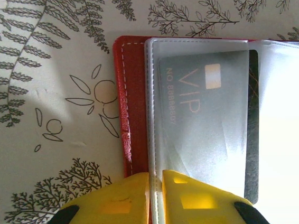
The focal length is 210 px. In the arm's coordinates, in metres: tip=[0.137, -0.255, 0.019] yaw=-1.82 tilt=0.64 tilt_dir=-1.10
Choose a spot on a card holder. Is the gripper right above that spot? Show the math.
Card holder: pixel (122, 110)
Where the gripper would land: (155, 181)
Gap right in the picture ≈ -0.014 m
Gap up in the picture ≈ 0.032 m
Picture right, in the arm's axes = (cos(yaw), sin(yaw)) = (cos(-1.82), sin(-1.82)) = (-0.247, -0.969)
Picture up, in the arm's axes = (-sin(yaw), cos(yaw)) = (0.969, -0.247)
Move = gap right × picture right + gap up × picture up = -0.014 × (-0.247, -0.969) + 0.032 × (0.969, -0.247) = (0.034, 0.006) m
New position = tip + move = (0.137, -0.255) + (0.034, 0.006) = (0.171, -0.249) m
Length of the move = √(0.034² + 0.006²) = 0.035 m
Lined up (within 0.02 m)? 0.035 ≥ 0.02, so no
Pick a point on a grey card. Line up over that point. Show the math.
Grey card: pixel (203, 116)
Where the gripper would land: (155, 181)
Gap right in the picture ≈ 0.023 m
Gap up in the picture ≈ 0.028 m
Picture right, in the arm's axes = (cos(yaw), sin(yaw)) = (cos(-1.82), sin(-1.82)) = (-0.247, -0.969)
Picture up, in the arm's axes = (-sin(yaw), cos(yaw)) = (0.969, -0.247)
Move = gap right × picture right + gap up × picture up = 0.023 × (-0.247, -0.969) + 0.028 × (0.969, -0.247) = (0.021, -0.029) m
New position = tip + move = (0.137, -0.255) + (0.021, -0.029) = (0.158, -0.284) m
Length of the move = √(0.021² + (-0.029)²) = 0.036 m
Lined up already (within 0.02 m)? 0.036 ≥ 0.02, so no
